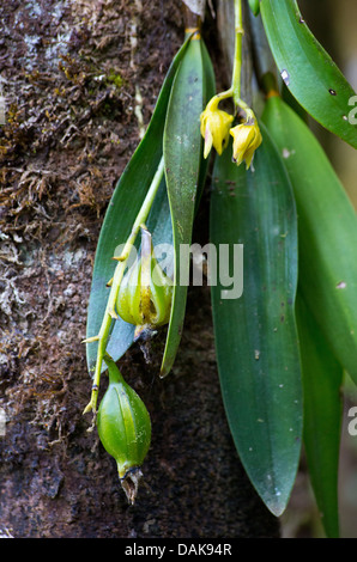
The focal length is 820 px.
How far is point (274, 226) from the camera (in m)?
0.323
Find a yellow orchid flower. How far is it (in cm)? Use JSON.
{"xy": [215, 127], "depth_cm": 28.4}
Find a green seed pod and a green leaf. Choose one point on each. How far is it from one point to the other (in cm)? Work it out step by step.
Green seed pod: at (123, 429), depth ~ 27.1 cm
Green leaf: at (258, 319), depth ~ 31.9 cm
Difference in the image plane ~ 6.0 cm
Depth difference = 31.9 - 27.1 = 4.8 cm
Straight-line distance = sqrt(difference in the image plane**2 + depth difference**2) = sqrt(6.0**2 + 4.8**2) = 7.7 cm
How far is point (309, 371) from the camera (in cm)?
34.8
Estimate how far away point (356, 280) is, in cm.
32.3
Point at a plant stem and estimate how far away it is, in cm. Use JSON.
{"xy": [116, 283], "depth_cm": 27.8}
